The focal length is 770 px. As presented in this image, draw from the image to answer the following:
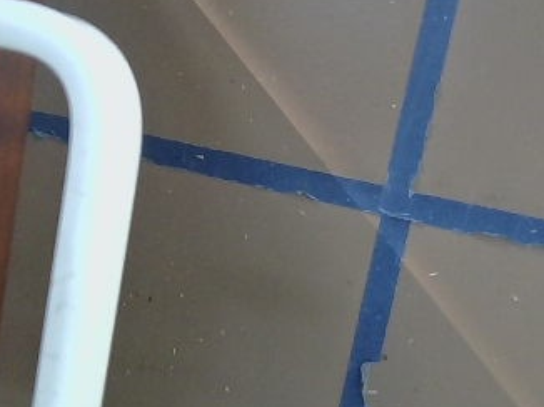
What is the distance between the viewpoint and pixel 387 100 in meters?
0.26

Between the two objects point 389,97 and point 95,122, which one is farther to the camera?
point 389,97

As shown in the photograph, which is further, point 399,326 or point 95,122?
point 399,326

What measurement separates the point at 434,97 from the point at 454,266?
0.181 feet

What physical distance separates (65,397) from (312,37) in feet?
0.57

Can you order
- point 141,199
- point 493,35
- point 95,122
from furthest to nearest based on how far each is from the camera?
1. point 141,199
2. point 493,35
3. point 95,122

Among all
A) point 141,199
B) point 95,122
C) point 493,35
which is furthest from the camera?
point 141,199

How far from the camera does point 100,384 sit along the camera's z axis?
0.12 m

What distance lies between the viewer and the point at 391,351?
0.864ft

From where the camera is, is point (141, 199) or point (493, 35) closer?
point (493, 35)

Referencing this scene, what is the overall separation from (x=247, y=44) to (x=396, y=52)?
49 mm

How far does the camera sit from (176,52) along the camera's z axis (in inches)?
10.46

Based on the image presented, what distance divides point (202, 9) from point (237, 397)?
13.6cm

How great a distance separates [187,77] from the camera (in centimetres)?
26.6

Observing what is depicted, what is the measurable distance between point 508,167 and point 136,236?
5.02 inches

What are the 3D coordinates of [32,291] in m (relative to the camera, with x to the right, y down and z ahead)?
(-0.089, 0.033, 0.281)

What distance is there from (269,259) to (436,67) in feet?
0.28

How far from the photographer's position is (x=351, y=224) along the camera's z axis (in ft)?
0.86

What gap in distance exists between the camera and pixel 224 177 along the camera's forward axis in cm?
26.7

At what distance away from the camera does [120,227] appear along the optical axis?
11.2 centimetres

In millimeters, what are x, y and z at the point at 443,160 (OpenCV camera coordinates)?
(55, -14, 255)

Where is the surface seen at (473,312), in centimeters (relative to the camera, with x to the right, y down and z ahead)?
(6.5, 3.5, 25.8)

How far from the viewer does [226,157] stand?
0.873ft
